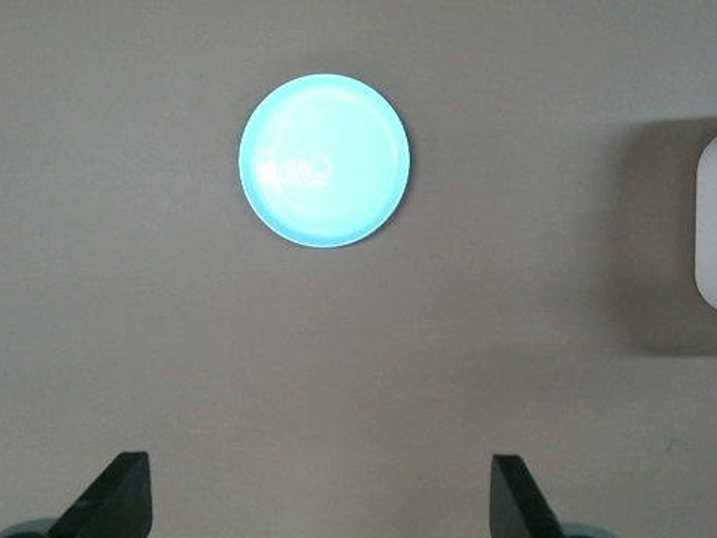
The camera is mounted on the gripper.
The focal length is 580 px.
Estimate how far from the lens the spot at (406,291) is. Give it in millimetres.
651 millimetres
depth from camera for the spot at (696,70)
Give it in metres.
0.611 metres
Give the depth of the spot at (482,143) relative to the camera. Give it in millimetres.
631 millimetres
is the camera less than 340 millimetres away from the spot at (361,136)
no
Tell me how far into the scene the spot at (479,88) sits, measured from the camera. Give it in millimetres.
626 millimetres
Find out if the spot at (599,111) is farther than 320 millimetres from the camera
yes
